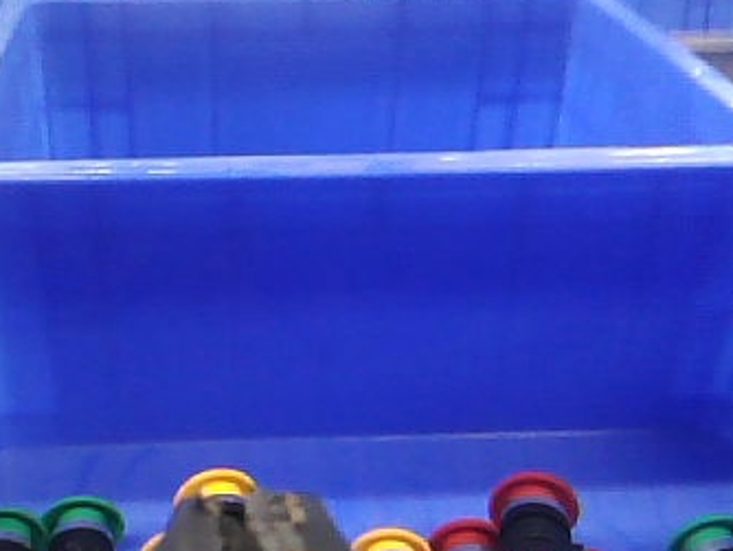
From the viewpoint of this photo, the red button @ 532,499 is 47.2 centimetres away.
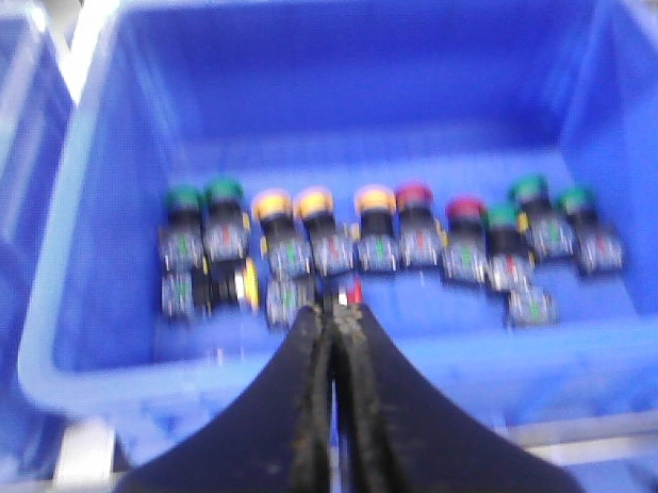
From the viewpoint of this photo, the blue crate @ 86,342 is 29.7 centimetres away.
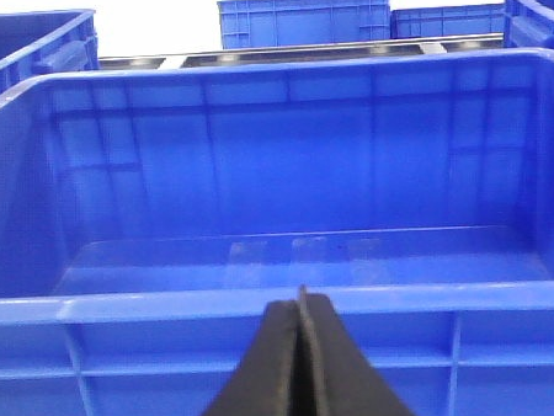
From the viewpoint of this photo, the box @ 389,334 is 21.9 centimetres away.
